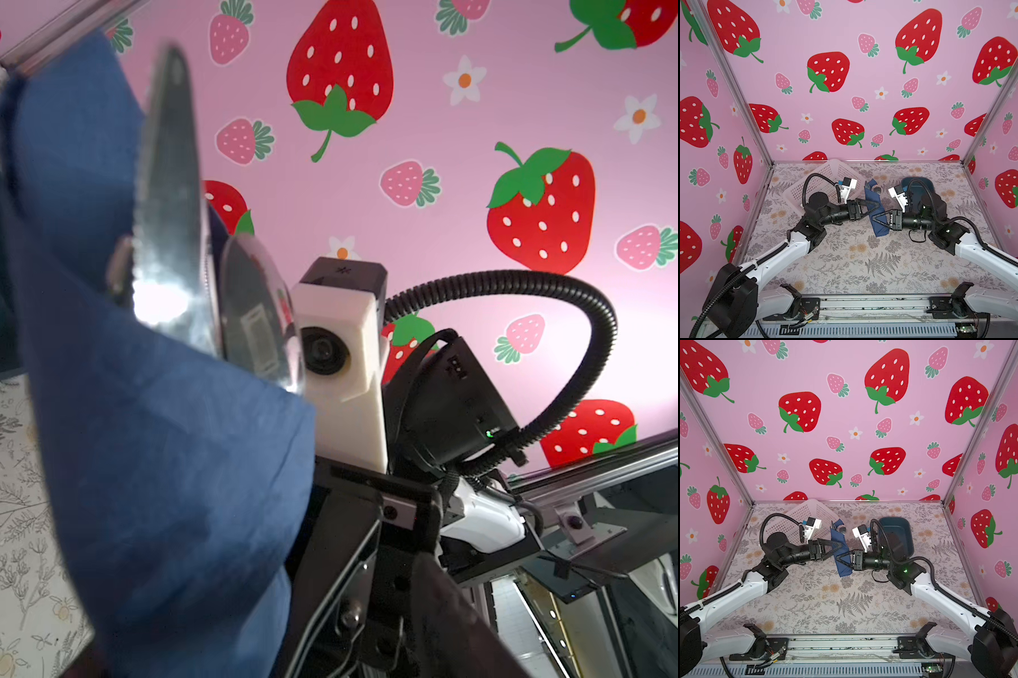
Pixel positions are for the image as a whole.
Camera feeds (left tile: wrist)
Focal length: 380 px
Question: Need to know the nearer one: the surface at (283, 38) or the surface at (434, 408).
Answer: the surface at (434, 408)

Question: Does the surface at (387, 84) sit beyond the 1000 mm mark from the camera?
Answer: no

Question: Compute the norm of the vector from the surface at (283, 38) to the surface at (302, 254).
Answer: about 309 mm

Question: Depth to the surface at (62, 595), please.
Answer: about 317 mm

